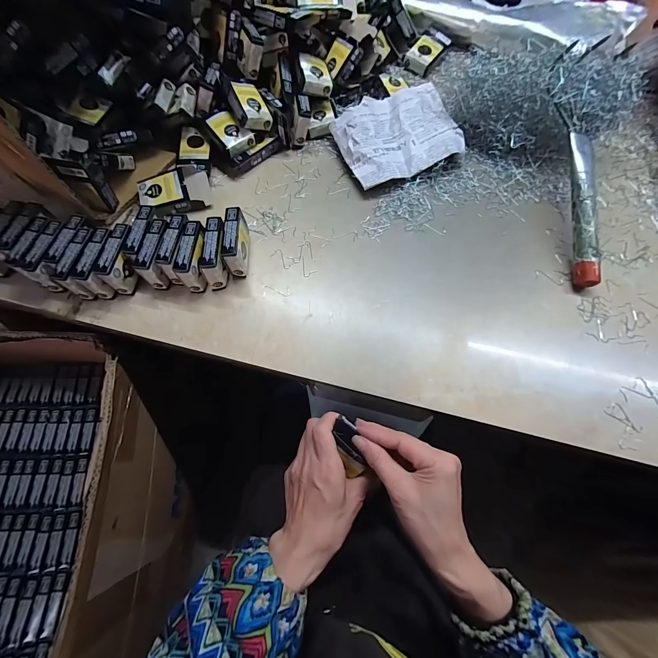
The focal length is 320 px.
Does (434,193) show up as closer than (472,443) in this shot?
Yes

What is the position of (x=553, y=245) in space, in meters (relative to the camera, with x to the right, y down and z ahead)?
(0.313, -0.119, 0.454)

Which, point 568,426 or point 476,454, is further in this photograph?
point 476,454

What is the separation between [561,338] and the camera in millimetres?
401

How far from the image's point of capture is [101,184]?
1.289 feet

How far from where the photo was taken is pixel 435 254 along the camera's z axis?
443mm

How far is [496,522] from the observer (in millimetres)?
854

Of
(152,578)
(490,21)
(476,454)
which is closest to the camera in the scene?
(152,578)

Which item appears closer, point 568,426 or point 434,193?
point 568,426

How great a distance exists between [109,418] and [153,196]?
0.308m

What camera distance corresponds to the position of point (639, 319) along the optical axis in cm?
41.5

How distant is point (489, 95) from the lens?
46.6 centimetres

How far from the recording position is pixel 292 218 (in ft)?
1.501

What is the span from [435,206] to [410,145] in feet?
0.343

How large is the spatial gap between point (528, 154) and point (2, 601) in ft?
3.260

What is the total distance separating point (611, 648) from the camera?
0.643m

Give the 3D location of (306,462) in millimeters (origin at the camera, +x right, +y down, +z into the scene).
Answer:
(-24, 133, 322)

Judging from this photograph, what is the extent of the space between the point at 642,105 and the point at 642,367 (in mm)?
491

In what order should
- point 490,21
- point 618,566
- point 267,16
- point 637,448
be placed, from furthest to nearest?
point 618,566 → point 490,21 → point 267,16 → point 637,448

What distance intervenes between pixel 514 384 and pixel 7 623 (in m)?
0.716

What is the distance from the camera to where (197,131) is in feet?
1.561

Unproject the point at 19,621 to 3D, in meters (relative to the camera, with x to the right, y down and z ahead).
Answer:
(-0.411, 0.385, 0.417)

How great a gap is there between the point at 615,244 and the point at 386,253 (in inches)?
12.55
